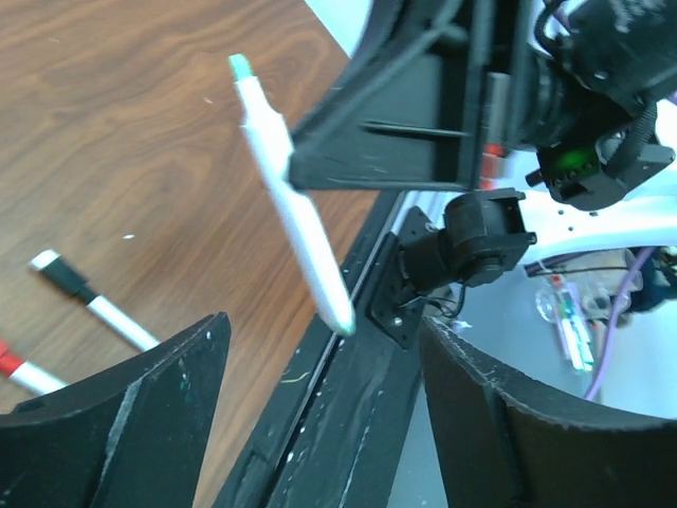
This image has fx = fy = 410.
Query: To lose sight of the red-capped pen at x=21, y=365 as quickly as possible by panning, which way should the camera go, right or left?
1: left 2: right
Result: 2
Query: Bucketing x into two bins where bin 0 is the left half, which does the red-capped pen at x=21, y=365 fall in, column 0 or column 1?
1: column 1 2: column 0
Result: 2
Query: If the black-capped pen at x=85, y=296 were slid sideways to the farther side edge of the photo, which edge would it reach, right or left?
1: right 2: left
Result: 1
